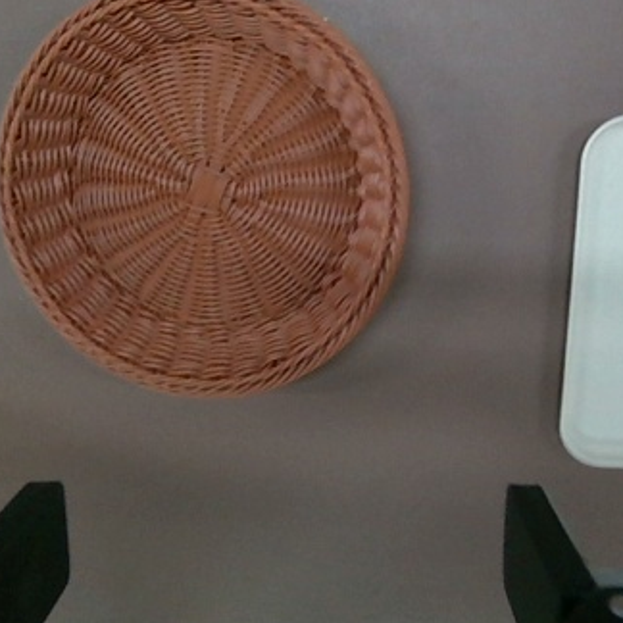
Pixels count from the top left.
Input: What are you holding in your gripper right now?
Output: Nothing
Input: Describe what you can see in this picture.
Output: A round brown woven basket and part of a white tray with rounded corners sit on a plain grey surface, with two dark gripper fingers at the bottom of the view.
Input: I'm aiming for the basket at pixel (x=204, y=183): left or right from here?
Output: left
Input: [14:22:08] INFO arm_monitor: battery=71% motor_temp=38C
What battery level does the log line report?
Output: 71%
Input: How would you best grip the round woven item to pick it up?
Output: By its raised rim
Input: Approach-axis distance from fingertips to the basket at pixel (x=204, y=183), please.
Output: around 39.9 centimeters
